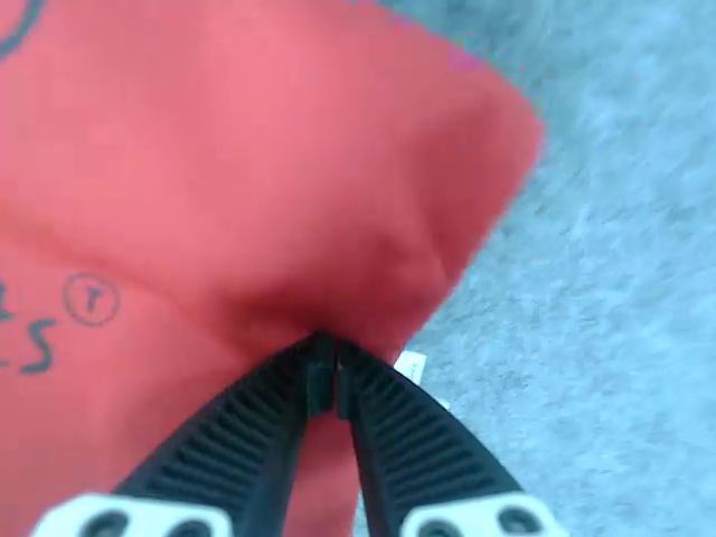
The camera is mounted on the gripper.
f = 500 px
the spot at pixel (126,204) distance from viewpoint = 132 millimeters
measured depth of the spot at pixel (505,491) = 81 millimeters
true distance the spot at pixel (214,520) to the spot at pixel (126,204) = 91 millimeters
depth at the spot at pixel (686,26) = 209 millimeters
